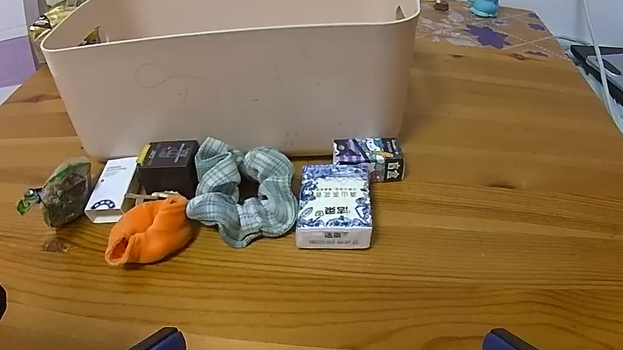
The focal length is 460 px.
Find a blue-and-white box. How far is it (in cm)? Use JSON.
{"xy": [336, 205], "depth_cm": 29.0}
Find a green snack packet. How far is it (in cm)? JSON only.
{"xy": [64, 192], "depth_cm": 28.3}
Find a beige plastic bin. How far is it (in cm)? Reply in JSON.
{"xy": [245, 69], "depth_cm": 28.5}
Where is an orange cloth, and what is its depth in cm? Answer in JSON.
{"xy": [151, 233], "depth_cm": 27.6}
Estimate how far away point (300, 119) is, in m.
0.321
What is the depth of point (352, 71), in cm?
29.3
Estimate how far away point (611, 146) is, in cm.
38.6
